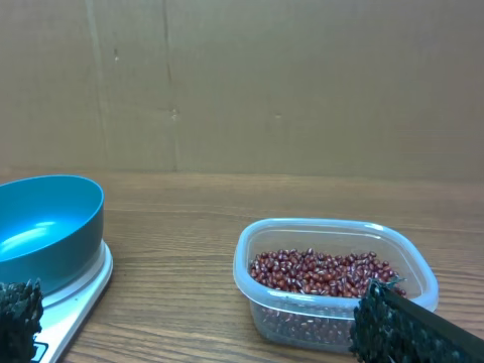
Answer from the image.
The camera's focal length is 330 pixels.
teleop check: sideways distance from claw to the white scale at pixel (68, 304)?
Answer:
Left by 13.2 cm
teleop check: sideways distance from claw to the blue bowl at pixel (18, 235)?
Answer:
Left by 21.9 cm
tcp to the white scale along the approach axis, how far
Answer:
16.4 cm
